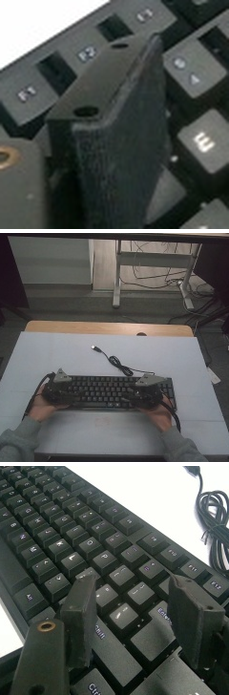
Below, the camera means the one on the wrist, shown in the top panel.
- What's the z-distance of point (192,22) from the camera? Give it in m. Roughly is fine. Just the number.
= 0.14
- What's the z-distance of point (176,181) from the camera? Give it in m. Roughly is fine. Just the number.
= 0.12
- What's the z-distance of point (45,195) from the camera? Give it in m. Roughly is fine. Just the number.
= 0.07
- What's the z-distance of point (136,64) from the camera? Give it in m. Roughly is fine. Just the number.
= 0.09
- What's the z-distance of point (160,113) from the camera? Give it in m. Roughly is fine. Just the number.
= 0.10
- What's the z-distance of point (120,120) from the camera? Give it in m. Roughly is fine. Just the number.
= 0.08
